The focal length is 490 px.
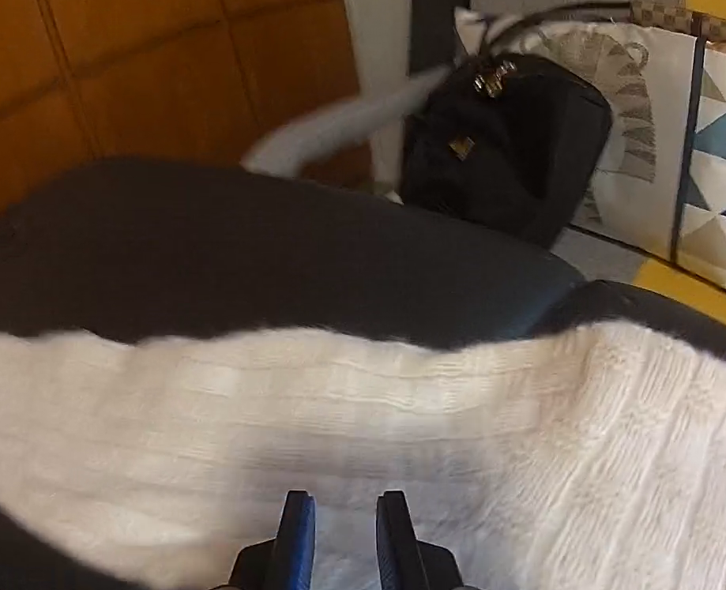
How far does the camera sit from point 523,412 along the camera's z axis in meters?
0.17

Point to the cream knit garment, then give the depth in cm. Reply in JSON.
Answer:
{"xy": [513, 455], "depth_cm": 15.6}

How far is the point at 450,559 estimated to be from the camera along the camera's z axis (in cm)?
8.7

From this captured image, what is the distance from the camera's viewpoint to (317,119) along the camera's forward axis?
0.64m

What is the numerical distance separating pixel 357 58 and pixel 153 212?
1087mm

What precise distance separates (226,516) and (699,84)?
631 millimetres

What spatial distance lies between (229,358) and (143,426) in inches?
2.02

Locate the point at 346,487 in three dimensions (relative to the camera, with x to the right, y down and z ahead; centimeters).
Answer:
(-0.6, 6.6, 15.9)

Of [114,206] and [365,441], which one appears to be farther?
[114,206]

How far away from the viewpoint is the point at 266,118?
1.16 m

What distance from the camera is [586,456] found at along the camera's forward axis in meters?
0.15

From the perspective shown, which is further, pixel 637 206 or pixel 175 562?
pixel 637 206

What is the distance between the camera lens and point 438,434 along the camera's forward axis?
17.1cm

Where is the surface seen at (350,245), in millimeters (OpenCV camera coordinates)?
(-8, -33, 318)

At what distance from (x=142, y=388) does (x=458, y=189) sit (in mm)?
475

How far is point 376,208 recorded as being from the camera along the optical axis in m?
0.36

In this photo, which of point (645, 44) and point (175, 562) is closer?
point (175, 562)

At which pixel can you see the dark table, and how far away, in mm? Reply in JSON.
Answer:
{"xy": [195, 234], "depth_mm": 373}

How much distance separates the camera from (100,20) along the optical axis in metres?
0.76
